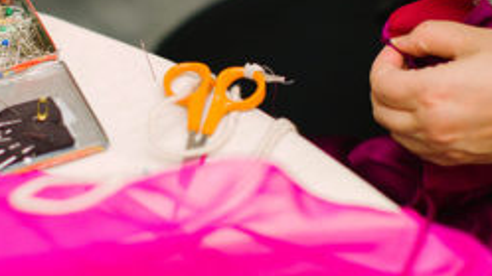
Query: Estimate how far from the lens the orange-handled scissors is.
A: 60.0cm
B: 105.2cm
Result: A
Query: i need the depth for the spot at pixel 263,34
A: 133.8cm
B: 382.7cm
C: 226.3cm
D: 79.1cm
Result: D
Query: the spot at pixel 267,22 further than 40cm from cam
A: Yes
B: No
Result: A
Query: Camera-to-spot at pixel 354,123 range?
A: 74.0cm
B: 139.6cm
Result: A
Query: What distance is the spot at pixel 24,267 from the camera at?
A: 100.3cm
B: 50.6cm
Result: B
